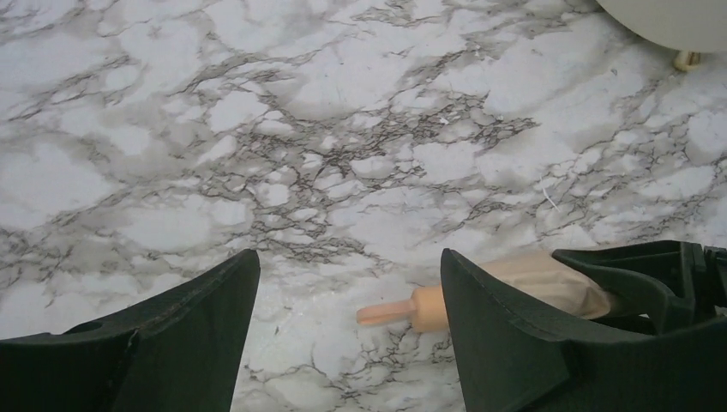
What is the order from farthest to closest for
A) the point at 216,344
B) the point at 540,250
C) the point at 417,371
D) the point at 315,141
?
the point at 315,141 > the point at 540,250 > the point at 417,371 > the point at 216,344

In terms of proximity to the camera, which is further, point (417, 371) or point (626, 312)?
point (417, 371)

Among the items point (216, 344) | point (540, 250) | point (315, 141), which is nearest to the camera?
point (216, 344)

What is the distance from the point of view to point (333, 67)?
375 millimetres

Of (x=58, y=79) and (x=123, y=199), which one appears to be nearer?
(x=123, y=199)

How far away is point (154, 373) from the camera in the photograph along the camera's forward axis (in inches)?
2.93

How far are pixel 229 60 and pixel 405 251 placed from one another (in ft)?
0.86

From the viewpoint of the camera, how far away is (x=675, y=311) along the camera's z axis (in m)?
0.17

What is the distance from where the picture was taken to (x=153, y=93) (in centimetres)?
36.6

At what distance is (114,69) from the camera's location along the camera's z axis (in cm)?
37.4

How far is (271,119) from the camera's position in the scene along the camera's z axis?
14.09 inches

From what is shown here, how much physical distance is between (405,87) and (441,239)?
0.16m

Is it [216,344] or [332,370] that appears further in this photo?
[332,370]

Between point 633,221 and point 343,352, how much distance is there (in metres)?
0.28

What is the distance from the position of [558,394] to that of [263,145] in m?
0.33

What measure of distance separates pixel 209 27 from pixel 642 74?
450 millimetres

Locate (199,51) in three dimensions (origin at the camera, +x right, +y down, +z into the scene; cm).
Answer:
(-17.3, -16.4, 38.1)

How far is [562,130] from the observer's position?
0.35 metres

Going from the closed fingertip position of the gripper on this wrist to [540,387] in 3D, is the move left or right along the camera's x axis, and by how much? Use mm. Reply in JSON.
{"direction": "right", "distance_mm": 38}

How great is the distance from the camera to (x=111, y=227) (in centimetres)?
32.7

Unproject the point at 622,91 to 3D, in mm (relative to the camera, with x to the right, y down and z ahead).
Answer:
(255, -118, 367)

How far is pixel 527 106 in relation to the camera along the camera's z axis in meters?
0.36

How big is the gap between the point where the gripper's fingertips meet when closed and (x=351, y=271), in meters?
0.17

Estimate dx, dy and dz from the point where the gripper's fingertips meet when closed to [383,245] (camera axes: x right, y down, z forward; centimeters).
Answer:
(2.2, 1.1, 17.4)

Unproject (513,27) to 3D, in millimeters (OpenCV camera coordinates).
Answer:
(155, -192, 389)

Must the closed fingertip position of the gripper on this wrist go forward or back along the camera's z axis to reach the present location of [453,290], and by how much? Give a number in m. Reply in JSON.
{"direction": "back", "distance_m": 0.021}

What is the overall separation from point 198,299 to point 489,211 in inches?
11.14
